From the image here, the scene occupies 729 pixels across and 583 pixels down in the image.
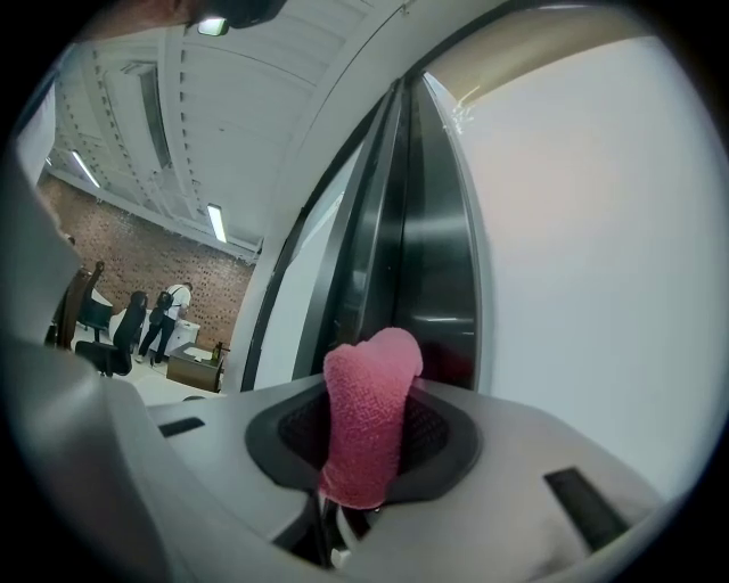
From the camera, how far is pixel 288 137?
1060mm

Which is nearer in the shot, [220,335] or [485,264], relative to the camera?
[485,264]

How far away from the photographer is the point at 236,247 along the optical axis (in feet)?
9.123

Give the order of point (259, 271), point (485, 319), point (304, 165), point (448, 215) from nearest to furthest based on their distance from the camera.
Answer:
point (485, 319) < point (448, 215) < point (304, 165) < point (259, 271)

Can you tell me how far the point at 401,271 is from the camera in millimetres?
165

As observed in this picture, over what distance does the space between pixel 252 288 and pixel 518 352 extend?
263.7cm

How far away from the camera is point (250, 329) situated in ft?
6.630

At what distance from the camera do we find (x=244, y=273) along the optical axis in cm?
296.1

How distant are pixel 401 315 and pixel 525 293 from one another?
0.095 meters

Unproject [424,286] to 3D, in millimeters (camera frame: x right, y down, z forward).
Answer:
(48, 0, 138)

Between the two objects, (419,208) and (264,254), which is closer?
(419,208)

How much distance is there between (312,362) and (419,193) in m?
0.215

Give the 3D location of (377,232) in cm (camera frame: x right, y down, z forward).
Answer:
(1.2, -5.3, 16.6)

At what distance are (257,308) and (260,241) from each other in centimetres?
139.3

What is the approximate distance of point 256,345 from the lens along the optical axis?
53.28 inches

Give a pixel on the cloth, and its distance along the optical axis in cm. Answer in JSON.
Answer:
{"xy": [370, 417], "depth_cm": 7.3}

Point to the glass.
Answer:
(591, 261)

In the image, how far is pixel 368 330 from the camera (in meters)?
0.139

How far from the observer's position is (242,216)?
218.5cm
